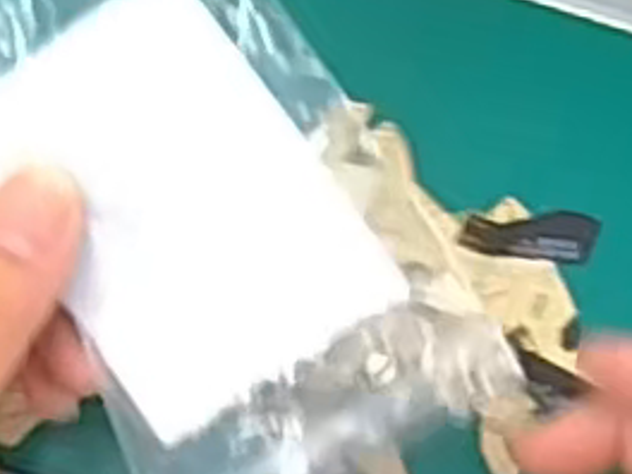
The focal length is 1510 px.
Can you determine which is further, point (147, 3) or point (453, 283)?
point (453, 283)

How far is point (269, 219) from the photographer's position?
30.1 cm

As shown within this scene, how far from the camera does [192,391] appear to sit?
30.7 cm

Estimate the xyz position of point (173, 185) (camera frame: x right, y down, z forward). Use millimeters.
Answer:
(-28, -10, 299)

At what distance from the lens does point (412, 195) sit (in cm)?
38.3

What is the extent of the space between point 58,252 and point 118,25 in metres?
0.044

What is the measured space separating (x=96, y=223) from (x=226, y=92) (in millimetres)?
36

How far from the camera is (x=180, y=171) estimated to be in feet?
0.980

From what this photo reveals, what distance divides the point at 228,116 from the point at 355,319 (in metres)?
0.048

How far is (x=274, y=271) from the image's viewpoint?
30.3 centimetres

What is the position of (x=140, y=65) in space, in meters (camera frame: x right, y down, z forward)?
(-0.033, -0.033, 0.292)

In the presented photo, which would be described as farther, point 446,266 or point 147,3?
point 446,266

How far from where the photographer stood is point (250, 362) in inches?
12.06

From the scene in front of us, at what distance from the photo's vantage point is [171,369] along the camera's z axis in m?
0.306

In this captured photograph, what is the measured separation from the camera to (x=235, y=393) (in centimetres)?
30.7

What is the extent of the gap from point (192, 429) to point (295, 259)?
0.040 metres

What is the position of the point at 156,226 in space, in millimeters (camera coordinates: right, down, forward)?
(-31, -2, 301)

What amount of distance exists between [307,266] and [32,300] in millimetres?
54

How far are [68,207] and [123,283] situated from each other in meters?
0.022

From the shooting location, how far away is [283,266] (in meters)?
0.303

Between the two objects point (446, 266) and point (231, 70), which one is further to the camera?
point (446, 266)
